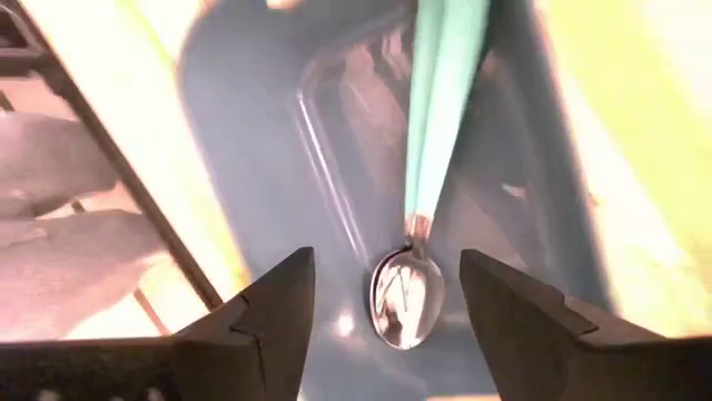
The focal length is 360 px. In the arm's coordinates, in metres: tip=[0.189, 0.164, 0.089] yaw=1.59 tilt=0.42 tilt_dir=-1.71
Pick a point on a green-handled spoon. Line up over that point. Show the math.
Green-handled spoon: at (428, 167)
Spot straight below the gripper: (457, 186)
Gap right in the image: about -0.011 m
Gap up in the image: about 0.014 m
Image right, in the arm's axes = (cos(yaw), sin(yaw)) = (cos(1.59), sin(1.59)) = (-0.019, 1.000)
Image up, in the arm's axes = (-sin(yaw), cos(yaw)) = (-1.000, -0.019)
Move = gap right * image right + gap up * image up = -0.011 * (-0.019, 1.000) + 0.014 * (-1.000, -0.019) = (-0.014, -0.011) m
Goal = tip + move = (0.189, 0.164) + (-0.014, -0.011) = (0.175, 0.153) m
Distance to move = sqrt((-0.014)^2 + (-0.011)^2) = 0.018 m
Lined up before the move (within 0.02 m)? 0.018 < 0.02, so yes
